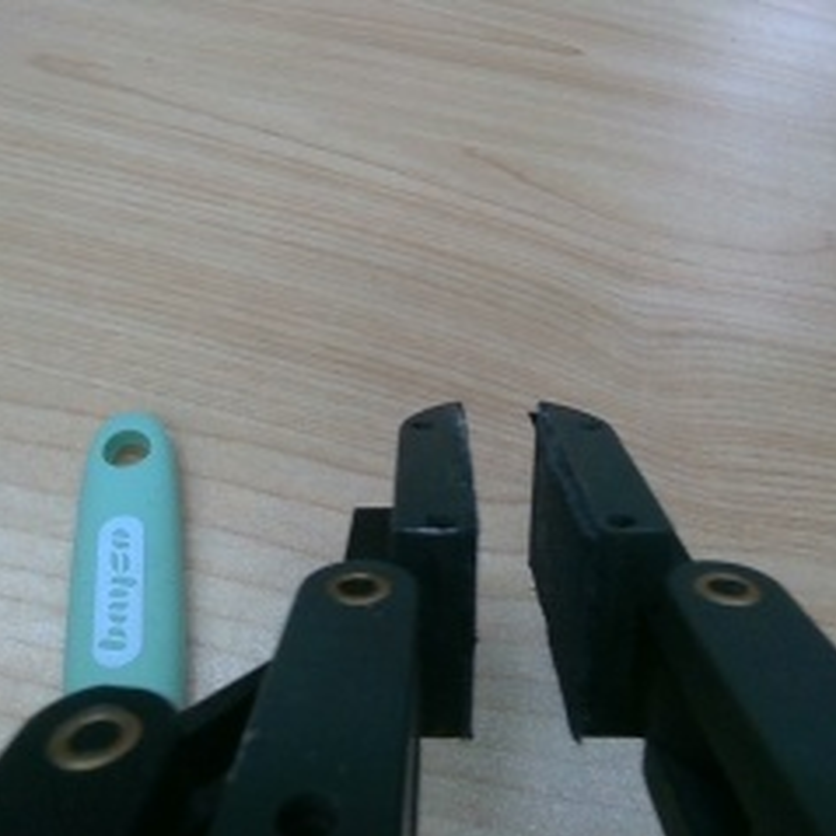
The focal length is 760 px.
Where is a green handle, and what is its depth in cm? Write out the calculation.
Location: (124, 620)
Edge pixels: (75, 559), (180, 559)
Span in the image = 180 − 75 = 105 px
True span ≈ 1.6 cm
Depth = focal length × true span / span in the image = 760 × 1.6 / 105 = 11.6 cm
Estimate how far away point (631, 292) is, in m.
0.175
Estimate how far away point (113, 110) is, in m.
0.190
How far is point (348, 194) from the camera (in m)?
0.183
